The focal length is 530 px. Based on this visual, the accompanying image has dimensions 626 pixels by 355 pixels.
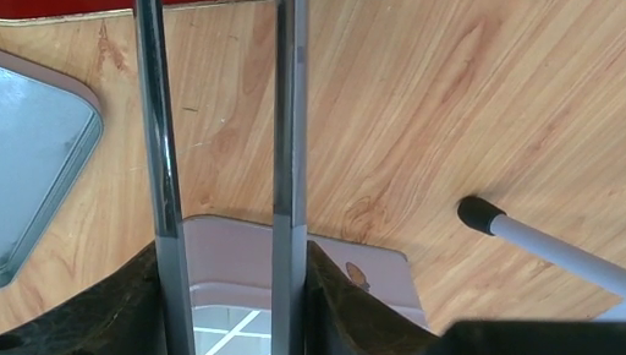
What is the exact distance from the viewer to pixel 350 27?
22.4 centimetres

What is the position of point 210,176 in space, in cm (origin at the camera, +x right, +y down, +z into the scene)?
(-5.6, 0.0, 28.2)

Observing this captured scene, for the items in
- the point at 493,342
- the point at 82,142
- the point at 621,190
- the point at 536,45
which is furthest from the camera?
the point at 621,190

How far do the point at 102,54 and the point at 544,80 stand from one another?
211 millimetres

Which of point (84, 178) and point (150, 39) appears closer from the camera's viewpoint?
point (150, 39)

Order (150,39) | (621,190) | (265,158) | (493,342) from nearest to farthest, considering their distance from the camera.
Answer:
1. (493,342)
2. (150,39)
3. (265,158)
4. (621,190)

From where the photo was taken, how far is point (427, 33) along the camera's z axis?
0.771 feet

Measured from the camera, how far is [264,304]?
0.956 ft

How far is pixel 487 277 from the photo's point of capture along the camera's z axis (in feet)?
1.47

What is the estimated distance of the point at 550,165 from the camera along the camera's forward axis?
33.4cm

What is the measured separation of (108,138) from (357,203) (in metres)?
0.15

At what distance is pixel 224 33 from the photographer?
213mm

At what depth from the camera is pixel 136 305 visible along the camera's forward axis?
0.09m

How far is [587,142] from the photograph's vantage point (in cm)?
32.3

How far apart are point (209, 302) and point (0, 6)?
172 mm

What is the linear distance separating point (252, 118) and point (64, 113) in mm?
86

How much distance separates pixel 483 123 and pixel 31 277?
29.3cm

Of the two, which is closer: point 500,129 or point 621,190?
point 500,129

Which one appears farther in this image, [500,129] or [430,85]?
[500,129]

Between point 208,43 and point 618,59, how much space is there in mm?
200

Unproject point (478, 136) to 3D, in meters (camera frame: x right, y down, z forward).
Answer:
(0.090, -0.022, 0.298)

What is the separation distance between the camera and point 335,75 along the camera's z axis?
0.797 feet

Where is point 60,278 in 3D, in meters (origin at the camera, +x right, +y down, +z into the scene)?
(-0.169, 0.068, 0.334)
